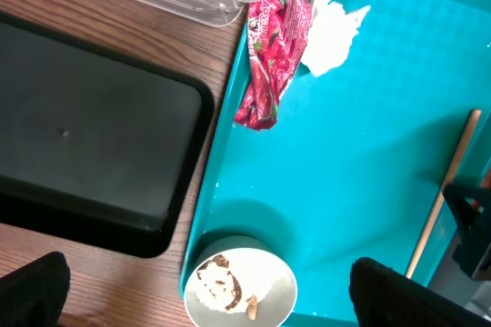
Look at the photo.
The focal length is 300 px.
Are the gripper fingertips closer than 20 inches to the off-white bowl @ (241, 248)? Yes.
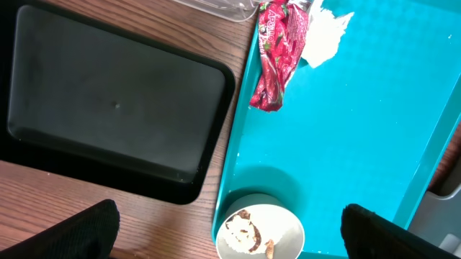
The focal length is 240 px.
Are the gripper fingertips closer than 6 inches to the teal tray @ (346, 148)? No.
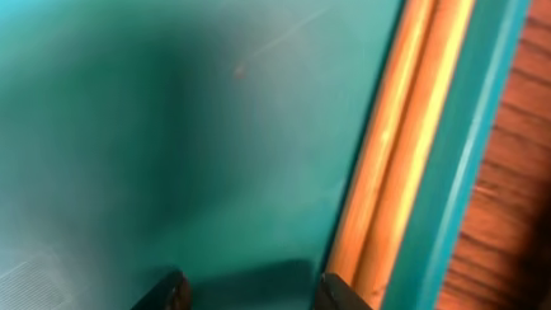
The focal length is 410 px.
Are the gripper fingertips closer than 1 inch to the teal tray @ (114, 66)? No.
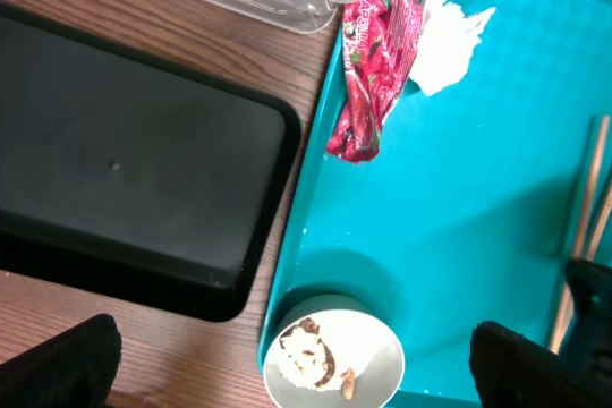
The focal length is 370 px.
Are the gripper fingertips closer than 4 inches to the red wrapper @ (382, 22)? No.
